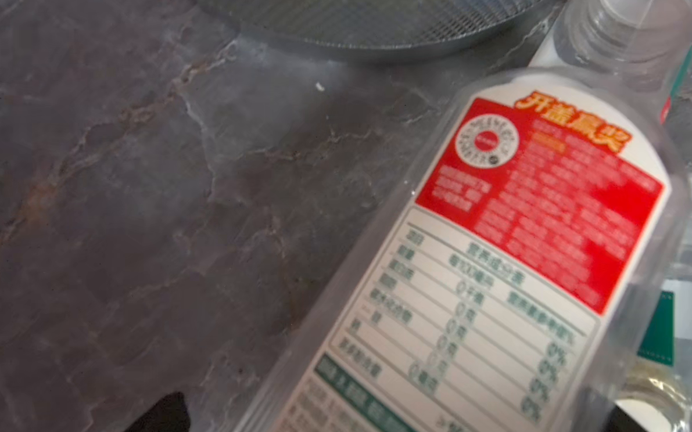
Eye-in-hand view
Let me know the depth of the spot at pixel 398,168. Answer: It's about 14.4 cm away.
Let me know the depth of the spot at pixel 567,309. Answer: It's about 6.8 cm away.
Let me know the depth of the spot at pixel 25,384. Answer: It's about 15.3 cm away.
